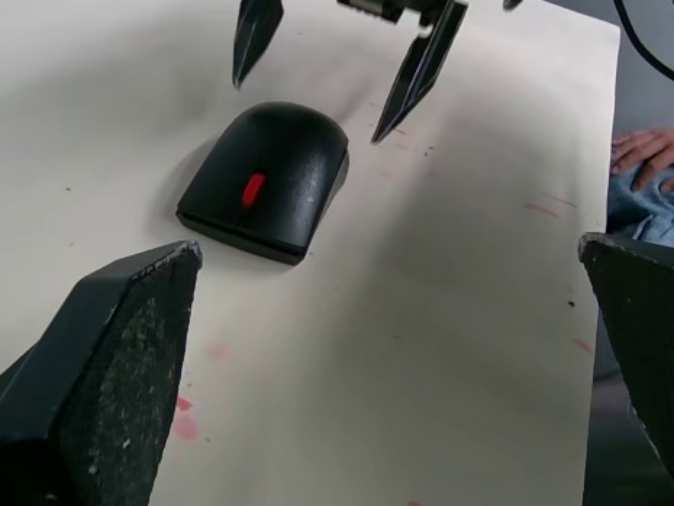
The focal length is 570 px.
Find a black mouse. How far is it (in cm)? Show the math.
Pixel: (258, 196)
Edges: (212, 149), (326, 206)
Apparent span = sqrt((326 - 212)^2 + (206 - 149)^2) = 127 px
True span ≈ 5.9 cm
Distance from the camera = focal length * true span / apparent span = 570 * 5.9 / 127 = 26.5 cm
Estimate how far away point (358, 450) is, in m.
0.183
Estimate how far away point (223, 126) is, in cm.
32.2
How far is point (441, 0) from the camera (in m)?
0.296
